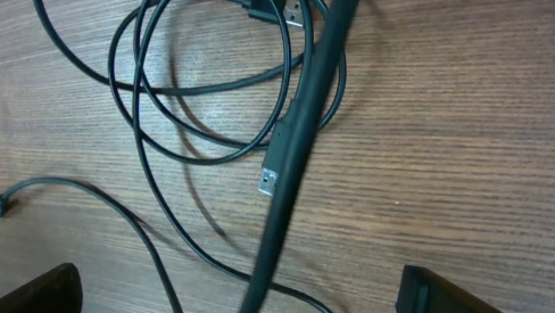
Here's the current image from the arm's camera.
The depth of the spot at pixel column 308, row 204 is 19 centimeters.
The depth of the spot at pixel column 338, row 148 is 18 centimeters.
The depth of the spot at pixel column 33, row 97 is 25 centimeters.
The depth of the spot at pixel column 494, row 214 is 16 centimeters.
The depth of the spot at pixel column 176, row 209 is 22 centimeters.
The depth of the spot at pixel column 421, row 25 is 17 centimeters.
